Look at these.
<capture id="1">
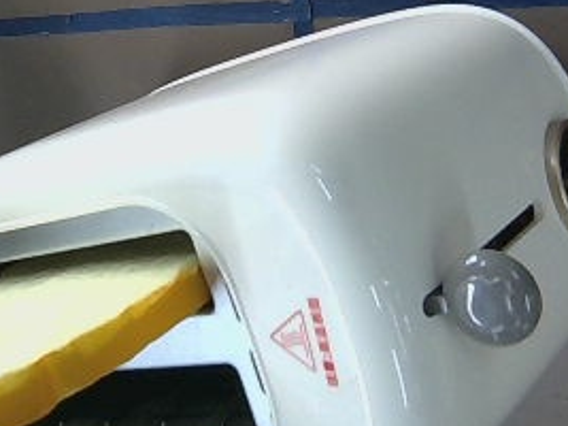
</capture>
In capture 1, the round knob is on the right.
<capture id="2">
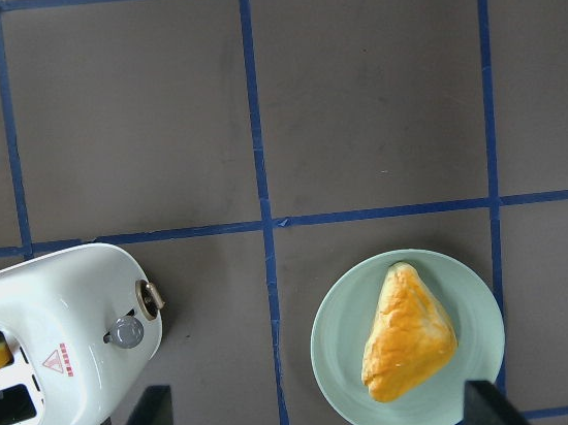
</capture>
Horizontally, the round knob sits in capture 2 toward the left.
